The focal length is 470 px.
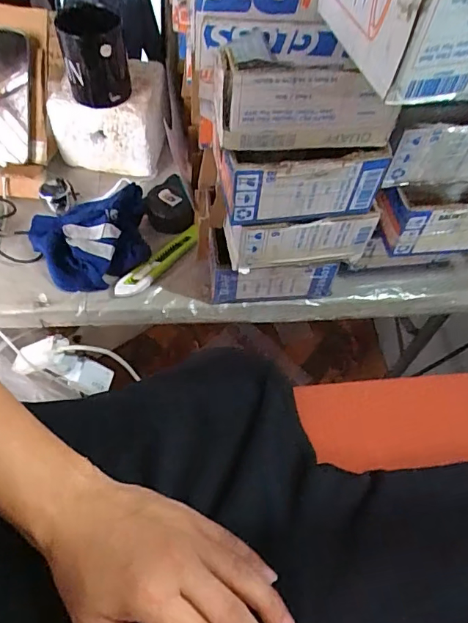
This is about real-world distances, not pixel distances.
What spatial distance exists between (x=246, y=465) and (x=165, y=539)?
92 millimetres

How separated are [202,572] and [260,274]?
34.9cm

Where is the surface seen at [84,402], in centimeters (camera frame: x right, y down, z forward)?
(-12.6, 7.6, 39.5)

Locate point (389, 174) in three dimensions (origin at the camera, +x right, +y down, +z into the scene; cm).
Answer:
(16.9, -14.9, 50.7)

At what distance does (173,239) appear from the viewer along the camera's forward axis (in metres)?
0.668

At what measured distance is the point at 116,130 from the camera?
0.680 m

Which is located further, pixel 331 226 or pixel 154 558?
pixel 331 226

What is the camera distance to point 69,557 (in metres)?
0.280

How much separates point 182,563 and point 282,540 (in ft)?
0.265

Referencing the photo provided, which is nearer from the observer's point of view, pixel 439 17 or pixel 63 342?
pixel 439 17

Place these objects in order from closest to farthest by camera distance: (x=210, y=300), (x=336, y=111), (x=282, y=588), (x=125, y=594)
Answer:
(x=125, y=594)
(x=282, y=588)
(x=336, y=111)
(x=210, y=300)

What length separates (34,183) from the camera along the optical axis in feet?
2.238

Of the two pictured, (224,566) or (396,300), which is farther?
(396,300)

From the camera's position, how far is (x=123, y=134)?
685mm

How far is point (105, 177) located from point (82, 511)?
1.913 ft

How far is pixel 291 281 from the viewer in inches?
22.98

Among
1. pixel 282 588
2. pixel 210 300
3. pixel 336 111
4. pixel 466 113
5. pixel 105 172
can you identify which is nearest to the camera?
pixel 282 588

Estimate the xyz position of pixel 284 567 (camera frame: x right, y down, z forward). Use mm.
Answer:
(34, 172, 315)

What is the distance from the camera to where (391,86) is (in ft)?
1.057

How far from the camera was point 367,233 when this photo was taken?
51.5 cm

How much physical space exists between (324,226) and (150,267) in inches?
9.78

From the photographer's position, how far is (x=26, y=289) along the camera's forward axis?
2.003 feet

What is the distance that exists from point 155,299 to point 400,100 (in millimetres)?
380
